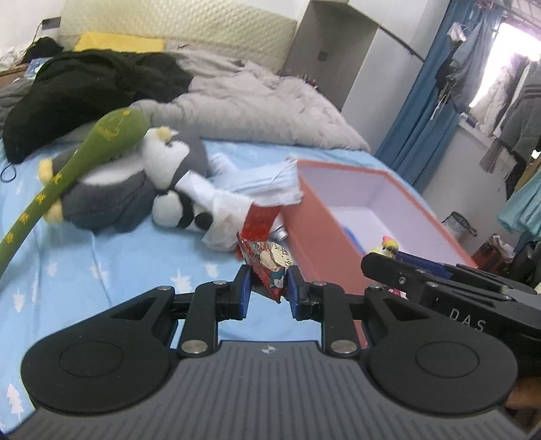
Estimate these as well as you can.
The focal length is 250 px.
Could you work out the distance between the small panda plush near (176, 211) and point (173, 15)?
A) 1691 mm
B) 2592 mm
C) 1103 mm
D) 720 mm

A)

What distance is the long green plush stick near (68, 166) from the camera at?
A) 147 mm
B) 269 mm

B)

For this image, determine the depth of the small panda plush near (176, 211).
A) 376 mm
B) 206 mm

A)

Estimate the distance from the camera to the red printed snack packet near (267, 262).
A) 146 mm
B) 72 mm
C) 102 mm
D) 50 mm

A)

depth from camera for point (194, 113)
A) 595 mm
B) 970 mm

A)

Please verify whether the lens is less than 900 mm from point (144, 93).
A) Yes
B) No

A)

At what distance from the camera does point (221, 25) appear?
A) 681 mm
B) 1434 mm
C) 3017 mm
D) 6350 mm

B)

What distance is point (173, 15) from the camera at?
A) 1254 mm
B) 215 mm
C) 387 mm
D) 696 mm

A)

